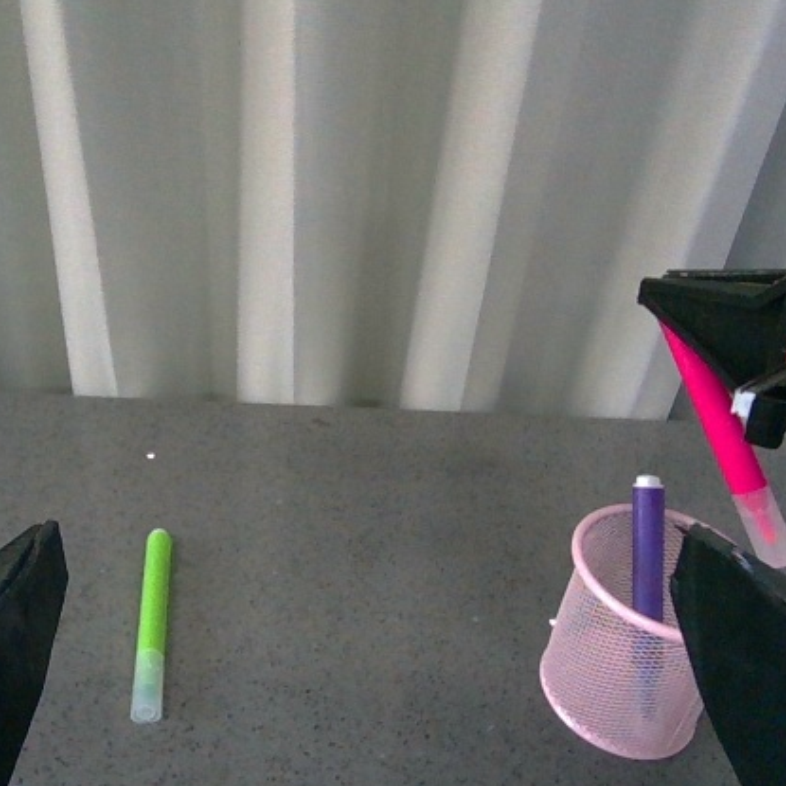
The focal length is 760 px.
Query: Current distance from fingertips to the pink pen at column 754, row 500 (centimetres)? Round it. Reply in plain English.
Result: The gap from the gripper tips to the pink pen at column 754, row 500 is around 28cm.
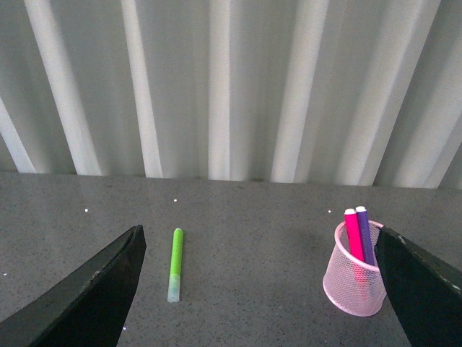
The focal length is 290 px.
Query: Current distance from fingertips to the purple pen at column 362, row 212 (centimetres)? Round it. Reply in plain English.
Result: The gap from the gripper tips to the purple pen at column 362, row 212 is around 31cm.
